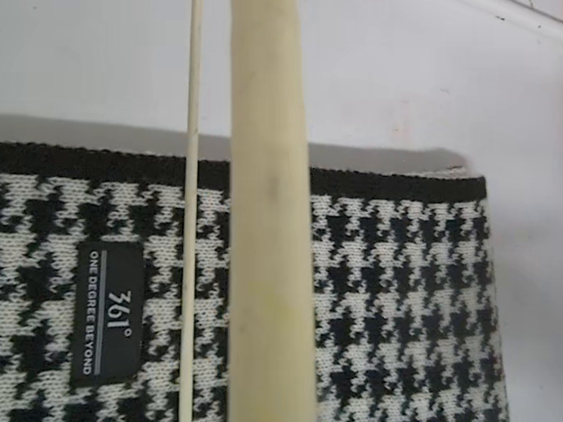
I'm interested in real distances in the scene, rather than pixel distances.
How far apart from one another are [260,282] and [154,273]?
7.17 inches

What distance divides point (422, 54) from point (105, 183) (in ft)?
0.761

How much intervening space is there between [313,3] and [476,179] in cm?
14.6

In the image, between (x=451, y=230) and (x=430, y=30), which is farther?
(x=430, y=30)

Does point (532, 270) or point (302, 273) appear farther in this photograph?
point (532, 270)

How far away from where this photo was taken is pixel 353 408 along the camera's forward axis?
0.966ft

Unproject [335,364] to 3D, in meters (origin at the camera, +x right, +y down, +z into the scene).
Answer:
(0.028, 0.073, 0.291)

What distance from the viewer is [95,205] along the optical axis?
0.794 ft

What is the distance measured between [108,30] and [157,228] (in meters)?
0.100

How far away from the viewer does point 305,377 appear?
0.079 m

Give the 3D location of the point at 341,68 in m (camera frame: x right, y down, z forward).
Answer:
(0.037, -0.084, 0.338)

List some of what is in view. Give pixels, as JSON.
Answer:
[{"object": "hanger", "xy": [263, 188]}]

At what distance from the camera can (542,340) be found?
0.398m

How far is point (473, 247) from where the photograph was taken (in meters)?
0.342

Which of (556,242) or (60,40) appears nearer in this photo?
(60,40)

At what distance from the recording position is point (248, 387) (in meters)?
0.078

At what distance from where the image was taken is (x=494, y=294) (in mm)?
349

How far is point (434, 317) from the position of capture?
0.326 meters
